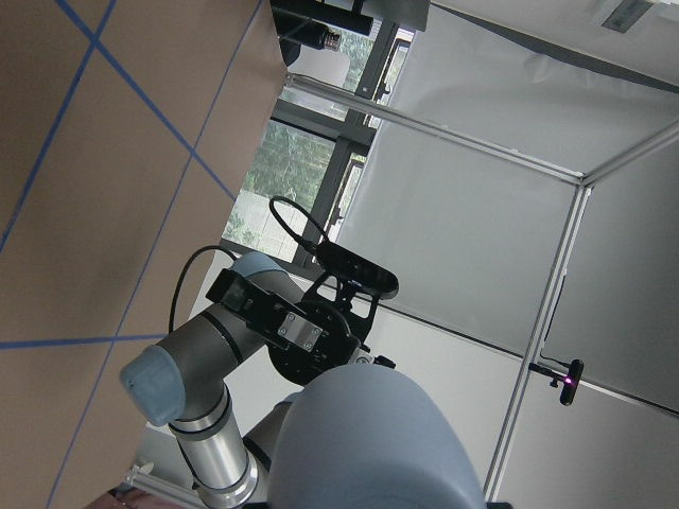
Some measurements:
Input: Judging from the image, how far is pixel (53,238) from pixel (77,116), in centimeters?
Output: It comes to 16.5 centimeters.
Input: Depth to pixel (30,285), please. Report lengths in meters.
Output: The camera is 0.641 meters from pixel (30,285).
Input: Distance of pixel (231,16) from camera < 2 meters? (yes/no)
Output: yes
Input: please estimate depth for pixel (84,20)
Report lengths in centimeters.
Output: Roughly 58.4 centimeters.
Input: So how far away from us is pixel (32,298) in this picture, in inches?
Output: I'd say 25.7 inches.
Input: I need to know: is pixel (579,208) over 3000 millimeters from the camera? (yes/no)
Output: no
